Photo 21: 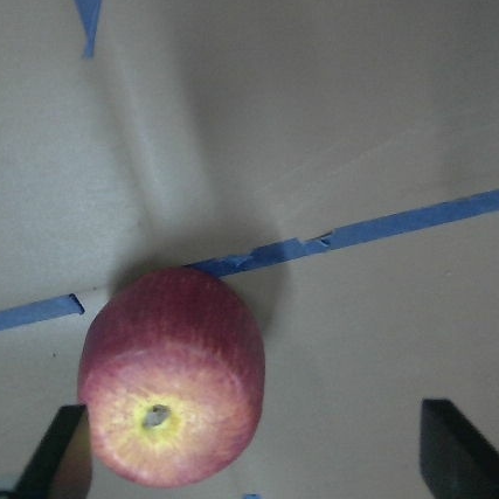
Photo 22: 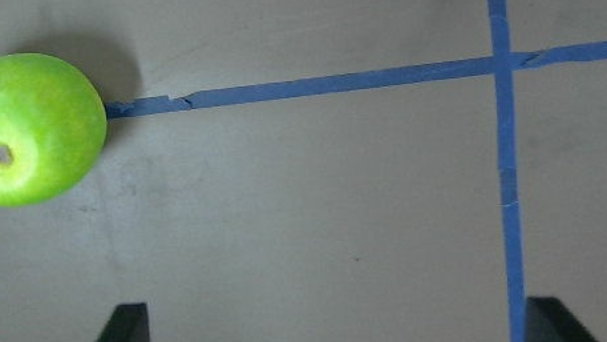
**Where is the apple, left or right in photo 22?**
left

